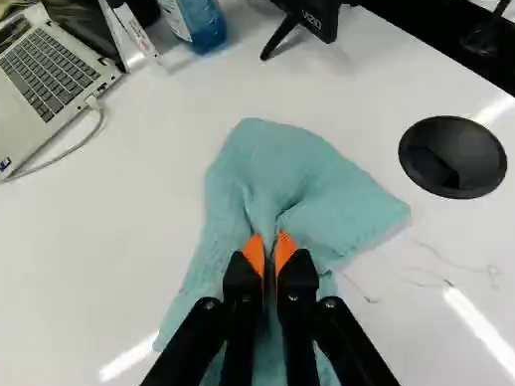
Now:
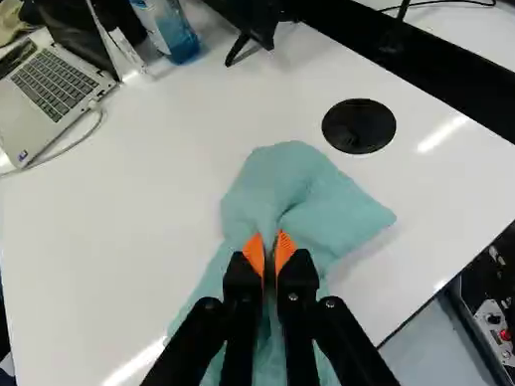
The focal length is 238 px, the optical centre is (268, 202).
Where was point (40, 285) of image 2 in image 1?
[20, 347]
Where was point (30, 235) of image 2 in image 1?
[9, 273]
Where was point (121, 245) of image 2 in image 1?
[124, 304]
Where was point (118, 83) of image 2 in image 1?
[124, 74]
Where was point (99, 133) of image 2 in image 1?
[98, 140]
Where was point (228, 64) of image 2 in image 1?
[264, 57]
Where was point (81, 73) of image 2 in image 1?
[79, 59]
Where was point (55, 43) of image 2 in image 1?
[51, 21]
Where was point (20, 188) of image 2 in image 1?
[1, 206]
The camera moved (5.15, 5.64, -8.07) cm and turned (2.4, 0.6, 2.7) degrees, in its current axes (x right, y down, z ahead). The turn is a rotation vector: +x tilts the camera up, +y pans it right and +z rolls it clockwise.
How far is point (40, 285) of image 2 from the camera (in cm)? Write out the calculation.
Same point in image 1: (20, 347)
Lens distortion: too large to triangulate
Estimated depth ≈ 29.2 cm
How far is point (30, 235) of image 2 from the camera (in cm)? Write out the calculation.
Same point in image 1: (9, 273)
Lens distortion: too large to triangulate
Estimated depth ≈ 32.9 cm
